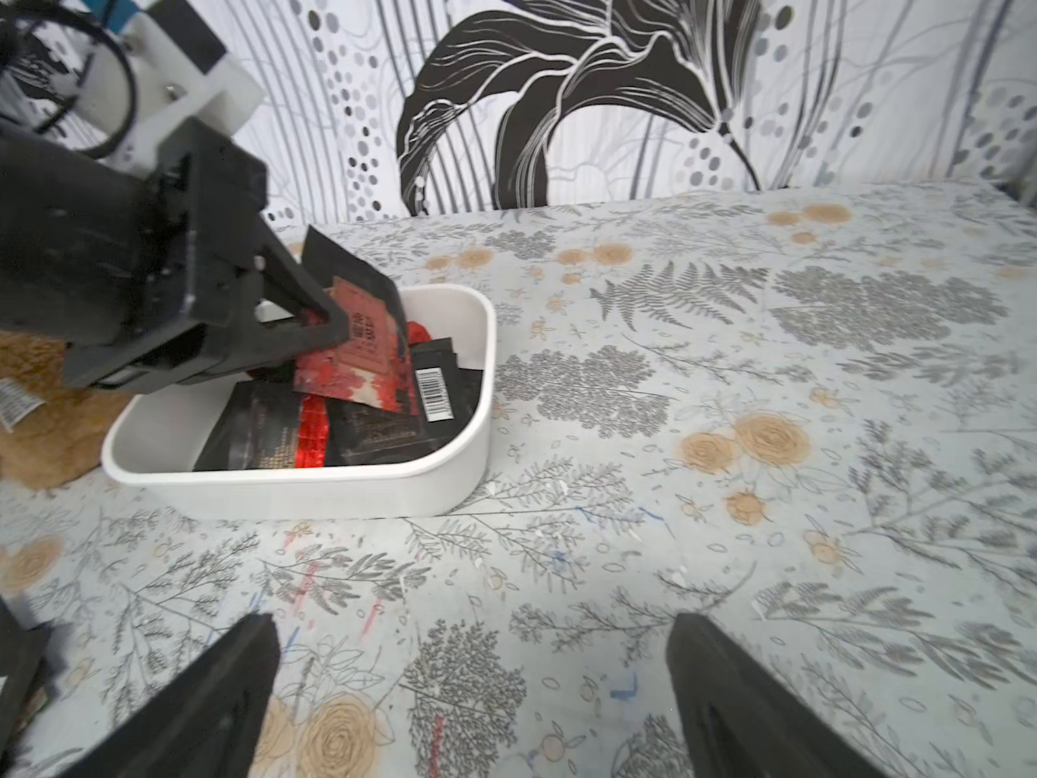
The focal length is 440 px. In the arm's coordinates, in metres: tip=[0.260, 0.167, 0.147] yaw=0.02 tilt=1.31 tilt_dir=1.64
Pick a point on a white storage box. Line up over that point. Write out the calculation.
White storage box: at (328, 495)
Spot straight below the gripper: (530, 769)
Offset right in the picture ~ -0.098 m
Offset up in the picture ~ 0.105 m
Picture right, in the arm's axes = (cos(yaw), sin(yaw)) = (cos(0.02), sin(0.02)) = (1.000, 0.020)
Picture up, in the arm's axes = (-sin(yaw), cos(yaw)) = (-0.020, 1.000)
Move = offset right * picture right + offset up * picture up = -0.098 * (1.000, 0.020) + 0.105 * (-0.020, 1.000) = (-0.100, 0.103) m
New position = tip + move = (0.260, 0.167) + (-0.100, 0.103) = (0.160, 0.270) m
Distance to move = sqrt((-0.100)**2 + 0.103**2) = 0.144 m
Lined up already (within 0.02 m)? 0.144 >= 0.02, so no
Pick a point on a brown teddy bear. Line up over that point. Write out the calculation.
Brown teddy bear: at (26, 432)
Spot straight below the gripper: (530, 769)
Offset right in the picture ~ -0.315 m
Offset up in the picture ~ 0.157 m
Picture right, in the arm's axes = (cos(yaw), sin(yaw)) = (cos(0.02), sin(0.02)) = (1.000, 0.020)
Picture up, in the arm's axes = (-sin(yaw), cos(yaw)) = (-0.020, 1.000)
Move = offset right * picture right + offset up * picture up = -0.315 * (1.000, 0.020) + 0.157 * (-0.020, 1.000) = (-0.318, 0.151) m
New position = tip + move = (0.260, 0.167) + (-0.318, 0.151) = (-0.058, 0.318) m
Distance to move = sqrt((-0.318)**2 + 0.151**2) = 0.352 m
Lined up already (within 0.02 m)? 0.352 >= 0.02, so no
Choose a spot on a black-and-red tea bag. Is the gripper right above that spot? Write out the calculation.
Black-and-red tea bag: at (358, 323)
Spot straight below the gripper: (530, 769)
Offset right in the picture ~ -0.073 m
Offset up in the picture ~ 0.168 m
Picture right, in the arm's axes = (cos(yaw), sin(yaw)) = (cos(0.02), sin(0.02)) = (1.000, 0.020)
Picture up, in the arm's axes = (-sin(yaw), cos(yaw)) = (-0.020, 1.000)
Move = offset right * picture right + offset up * picture up = -0.073 * (1.000, 0.020) + 0.168 * (-0.020, 1.000) = (-0.076, 0.167) m
New position = tip + move = (0.260, 0.167) + (-0.076, 0.167) = (0.184, 0.334) m
Distance to move = sqrt((-0.076)**2 + 0.167**2) = 0.183 m
Lined up (within 0.02 m)? 0.183 >= 0.02, so no
